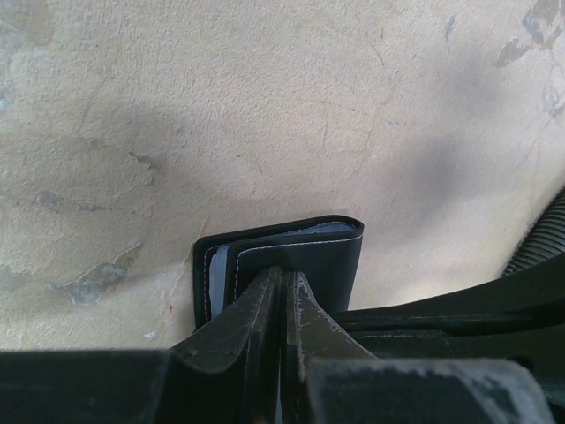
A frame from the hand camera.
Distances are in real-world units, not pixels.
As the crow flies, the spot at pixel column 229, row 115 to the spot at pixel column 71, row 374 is 0.118 m.
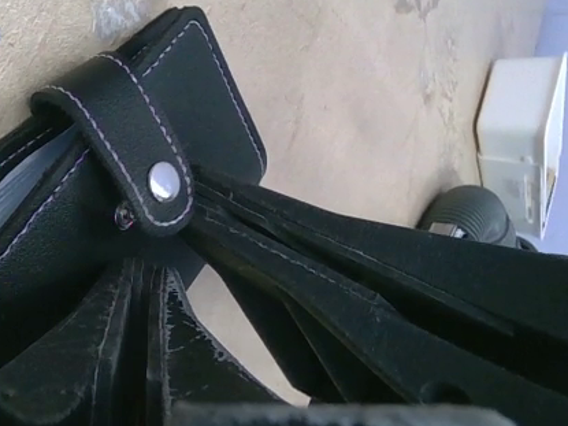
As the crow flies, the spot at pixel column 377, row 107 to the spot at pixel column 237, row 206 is 0.226 m.
